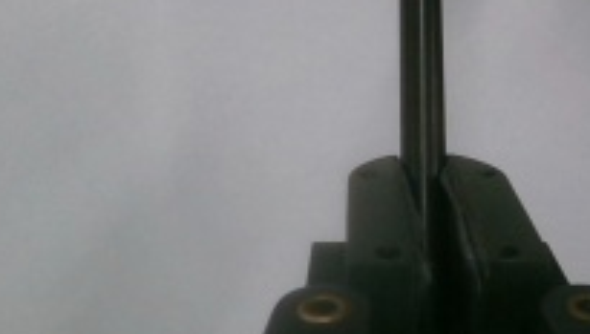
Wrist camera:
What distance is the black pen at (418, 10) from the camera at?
approximately 3.7 inches
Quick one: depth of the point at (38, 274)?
approximately 6.6 inches
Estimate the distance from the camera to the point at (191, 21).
approximately 8.5 inches
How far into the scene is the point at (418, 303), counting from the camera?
approximately 3.1 inches
